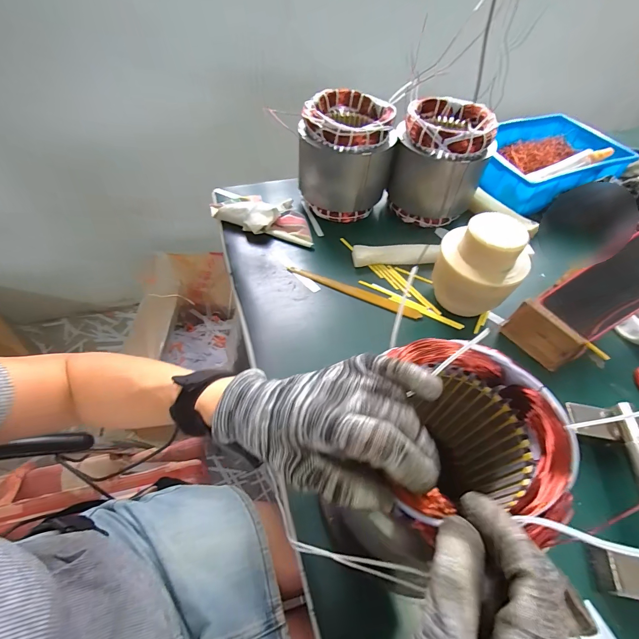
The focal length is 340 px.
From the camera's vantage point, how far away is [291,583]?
46.6cm

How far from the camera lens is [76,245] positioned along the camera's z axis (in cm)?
112.9

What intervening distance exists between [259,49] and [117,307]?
994mm

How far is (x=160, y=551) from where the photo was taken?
1.365ft

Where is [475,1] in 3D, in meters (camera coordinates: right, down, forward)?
(0.429, -0.877, 0.926)

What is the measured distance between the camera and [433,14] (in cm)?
94.9

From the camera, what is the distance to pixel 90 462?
558 mm

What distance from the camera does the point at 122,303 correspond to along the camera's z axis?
4.092 ft

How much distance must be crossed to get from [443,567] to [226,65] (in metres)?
1.399

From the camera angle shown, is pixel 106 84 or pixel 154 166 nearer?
pixel 106 84

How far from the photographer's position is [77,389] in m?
0.296

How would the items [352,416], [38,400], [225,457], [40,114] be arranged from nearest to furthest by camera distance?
[352,416], [38,400], [225,457], [40,114]

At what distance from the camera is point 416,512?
188mm

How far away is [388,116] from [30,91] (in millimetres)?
1449

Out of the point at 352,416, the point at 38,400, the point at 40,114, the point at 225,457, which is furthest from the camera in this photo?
the point at 40,114

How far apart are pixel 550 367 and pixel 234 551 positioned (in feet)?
1.561

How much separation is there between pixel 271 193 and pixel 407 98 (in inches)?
10.95

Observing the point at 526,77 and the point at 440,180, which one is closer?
the point at 440,180

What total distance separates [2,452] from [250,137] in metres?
1.249

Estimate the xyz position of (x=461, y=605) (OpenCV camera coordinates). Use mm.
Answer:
(65, 130, 153)

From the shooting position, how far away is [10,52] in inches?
43.16

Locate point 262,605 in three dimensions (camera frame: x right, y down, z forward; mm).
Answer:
(-73, 362, 425)
